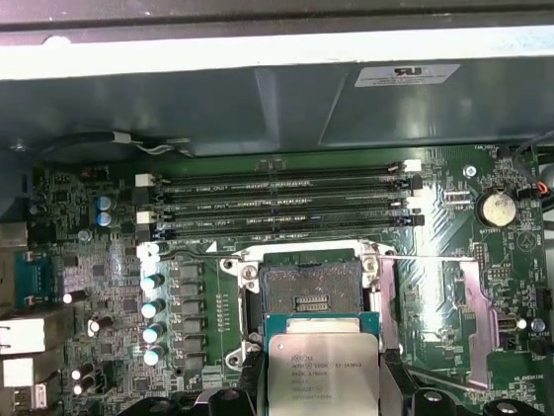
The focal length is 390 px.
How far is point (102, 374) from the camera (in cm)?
21.7
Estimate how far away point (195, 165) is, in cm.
22.8
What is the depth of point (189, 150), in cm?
22.3
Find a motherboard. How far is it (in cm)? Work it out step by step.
Location: (170, 259)
Opposite edges: (15, 298), (546, 275)
Apparent span = sqrt((546 - 15)**2 + (298 - 275)**2) = 531 px
Actual span ~ 30.5 cm
Depth = focal length * actual span / apparent span = 390 * 30.5 / 531 = 22.4 cm
